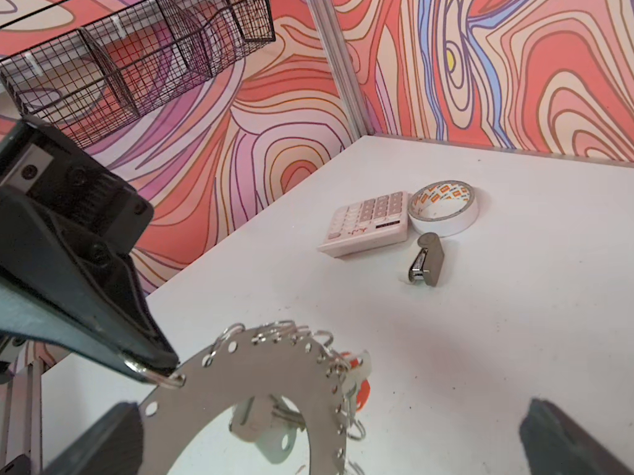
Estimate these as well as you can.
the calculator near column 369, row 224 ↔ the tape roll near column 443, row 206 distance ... 10.2 centimetres
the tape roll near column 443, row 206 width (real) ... 8.7 centimetres
